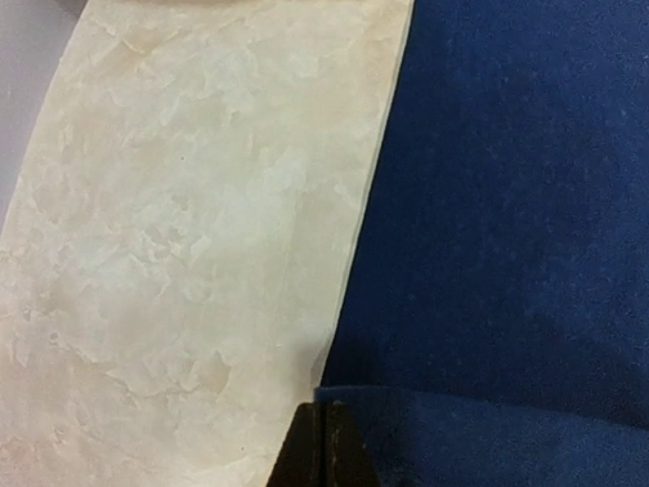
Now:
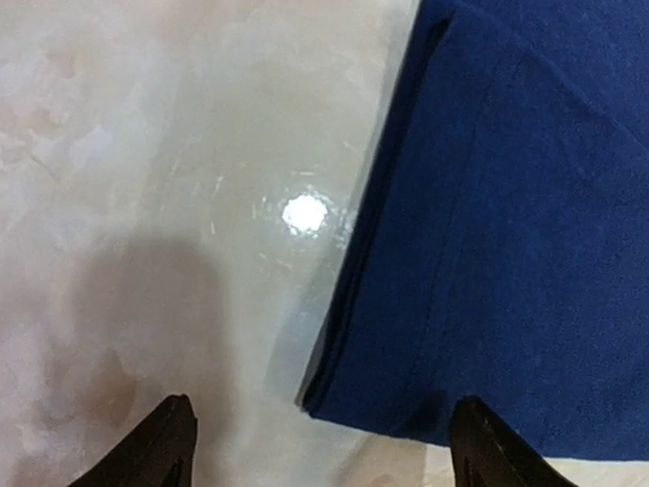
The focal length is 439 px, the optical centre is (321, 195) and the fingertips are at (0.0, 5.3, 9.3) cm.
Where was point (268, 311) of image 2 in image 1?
[297, 326]
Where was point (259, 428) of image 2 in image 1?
[291, 391]
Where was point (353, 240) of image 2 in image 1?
[344, 286]
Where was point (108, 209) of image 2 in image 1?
[213, 278]
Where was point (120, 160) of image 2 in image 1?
[217, 252]
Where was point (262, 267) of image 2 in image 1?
[294, 304]
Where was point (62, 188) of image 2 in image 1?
[188, 269]
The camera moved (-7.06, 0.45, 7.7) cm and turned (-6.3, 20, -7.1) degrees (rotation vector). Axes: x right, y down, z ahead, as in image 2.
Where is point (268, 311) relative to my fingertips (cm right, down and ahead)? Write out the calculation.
In image 1: (297, 326)
Lens distortion: small
Without the rotation = (297, 326) rotated by (6.3, -20, 7.1) degrees = (122, 270)
Shift in x = 122 - 268 = -146 px
Pixels from centre = 122 - 321 = -199 px
Depth = (focal length · move right - pixels from centre · move ahead) / shift = (439 · (-7.06) - (-199) · 7.7) / (-146) = (-3099.34 - (-1532.3)) / (-146) = -1567.04 / (-146) = 10.7 cm
Right of the camera = (x - centre x) · depth / focal length = (268 - 321) · 10.7 / 439 = -1.3 cm
Down from the camera = (y - centre y) · depth / focal length = (311 - 195) · 10.7 / 439 = 2.8 cm
Offset = (right, down, depth) - fingertips = (-1.3, 2.8, 10.7) - (0.0, 5.3, 9.3) = (-1.3, -2.5, 1.4) cm
Would closing now pinch that exact spot? no
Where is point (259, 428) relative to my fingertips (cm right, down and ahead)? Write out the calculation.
In image 1: (291, 391)
Lens distortion: large, but it mostly cancels out here
Without the rotation = (291, 391) rotated by (6.3, -20, 7.1) degrees = (108, 336)
Shift in x = 108 - 259 = -151 px
Pixels from centre = 108 - 321 = -213 px
Depth = (focal length · move right - pixels from centre · move ahead) / shift = (439 · (-7.06) - (-213) · 7.7) / (-151) = (-3099.34 - (-1640.1)) / (-151) = -1459.24 / (-151) = 9.7 cm
Right of the camera ≈ -1.5 cm
Down from the camera ≈ 5.7 cm
Offset = (right, down, depth) - fingertips = (-1.5, 5.7, 9.7) - (0.0, 5.3, 9.3) = (-1.5, 0.4, 0.4) cm
Would closing now pinch that exact spot? yes
